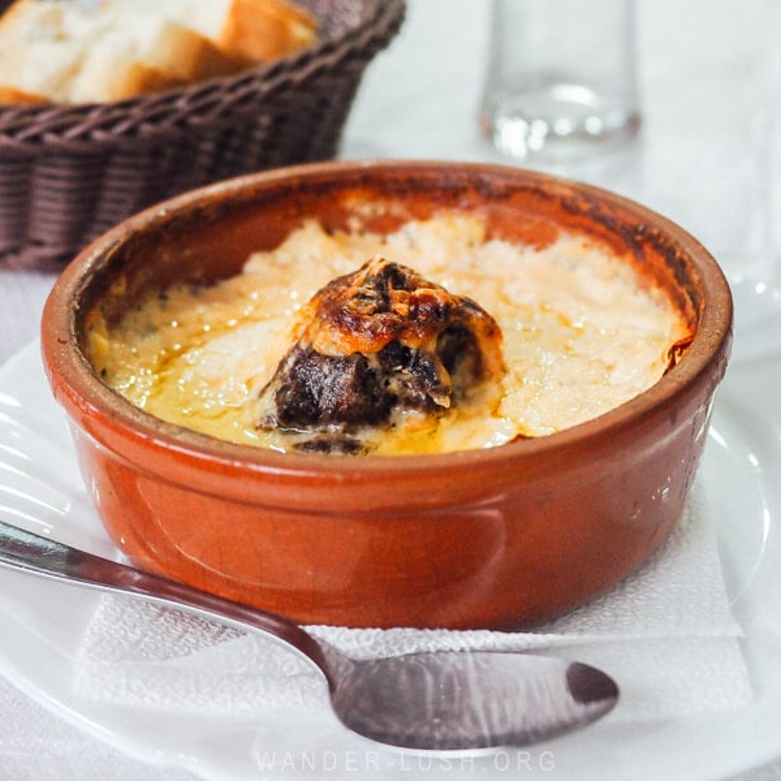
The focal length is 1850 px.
Q1. Okay, the melted cheese versus the terracotta bowl located at 411,501: which one's closer to the camera?
A1. terracotta bowl

Q2. Identify the one closer to the camera: the spot at pixel 82,121 or the metal spoon.
A2. metal spoon

Q3. What's the depth to the white paper napkin located at 607,634 (cm)? Round it. Just the number.
A3. 41

Q4. what depth is the browned meat piece at
Give it in cm. Round it. Just the number.
A4. 45

